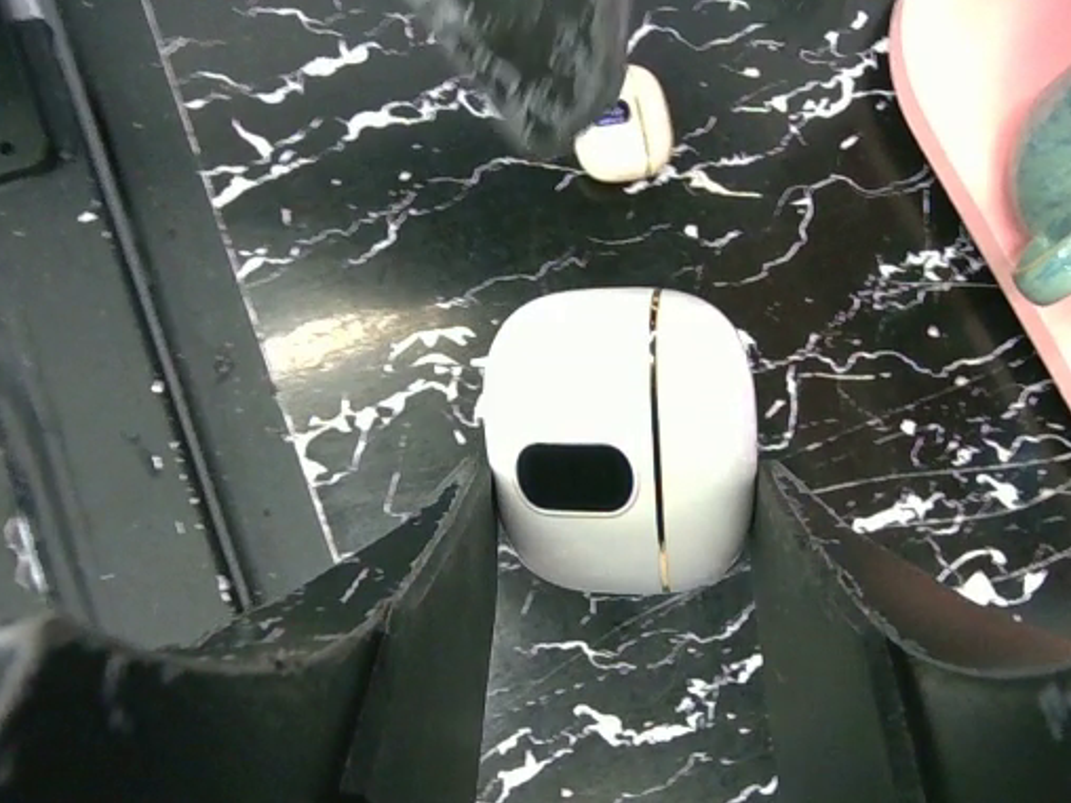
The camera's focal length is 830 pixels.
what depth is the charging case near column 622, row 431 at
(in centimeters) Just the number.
12.6
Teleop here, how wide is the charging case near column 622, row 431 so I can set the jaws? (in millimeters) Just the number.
43
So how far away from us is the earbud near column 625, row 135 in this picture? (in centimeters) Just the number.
36.7
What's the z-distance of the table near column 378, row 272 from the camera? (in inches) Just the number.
14.3
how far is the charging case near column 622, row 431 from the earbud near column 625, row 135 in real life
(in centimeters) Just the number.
26.6
